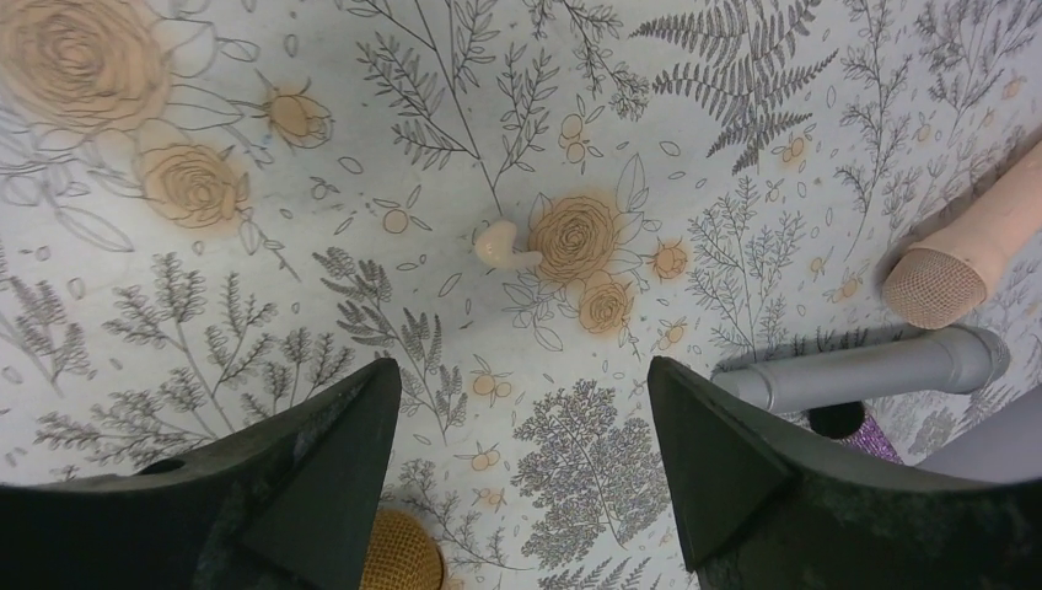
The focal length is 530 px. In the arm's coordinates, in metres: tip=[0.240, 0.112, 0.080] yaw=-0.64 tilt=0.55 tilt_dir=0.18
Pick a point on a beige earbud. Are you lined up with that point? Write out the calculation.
Beige earbud: at (493, 246)
Spot straight below the gripper: (450, 264)
Offset right in the picture: about 0.016 m
Offset up in the picture: about 0.008 m
Picture right, in the arm's axes = (cos(yaw), sin(yaw)) = (cos(-0.64), sin(-0.64)) = (0.802, -0.597)
Picture up, in the arm's axes = (-sin(yaw), cos(yaw)) = (0.597, 0.802)
Move = offset right * picture right + offset up * picture up = 0.016 * (0.802, -0.597) + 0.008 * (0.597, 0.802) = (0.018, -0.003) m
Goal = tip + move = (0.240, 0.112) + (0.018, -0.003) = (0.258, 0.109) m
Length of the move = sqrt(0.018^2 + (-0.003)^2) = 0.018 m
Lined up (within 0.02 m)? 0.018 < 0.02, so yes
